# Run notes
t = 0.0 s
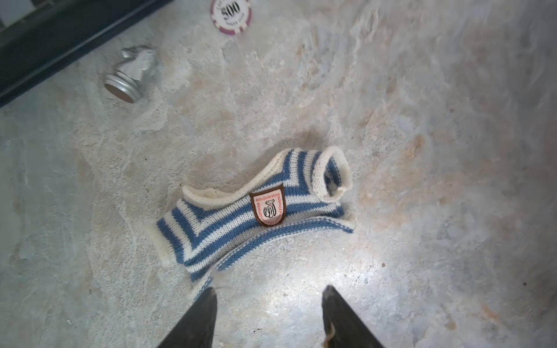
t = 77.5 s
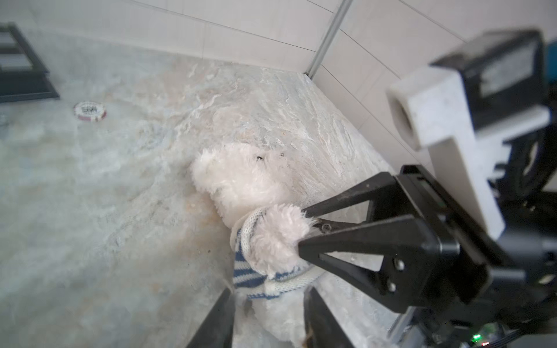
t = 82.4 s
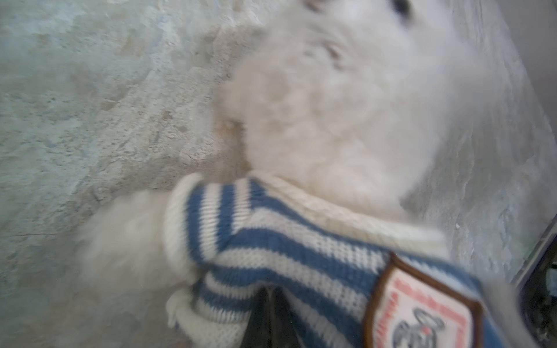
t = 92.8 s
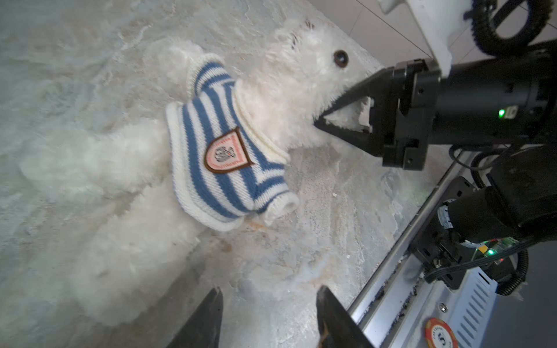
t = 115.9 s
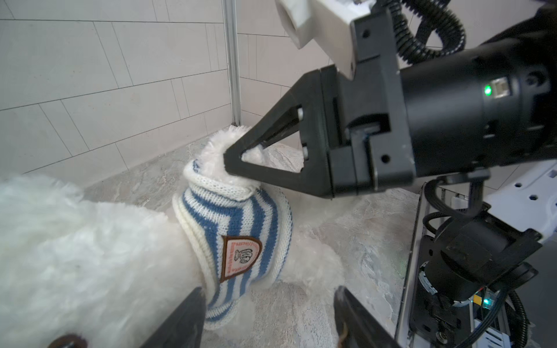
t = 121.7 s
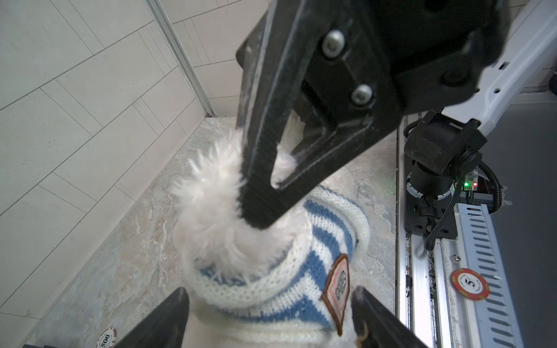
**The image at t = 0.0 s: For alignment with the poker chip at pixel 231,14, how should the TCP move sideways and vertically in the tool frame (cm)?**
left: 3.4, up: 14.3

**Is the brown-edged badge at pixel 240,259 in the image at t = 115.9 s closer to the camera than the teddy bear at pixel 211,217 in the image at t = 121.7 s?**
No

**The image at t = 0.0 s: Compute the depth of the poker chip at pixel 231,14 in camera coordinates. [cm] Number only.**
19.3

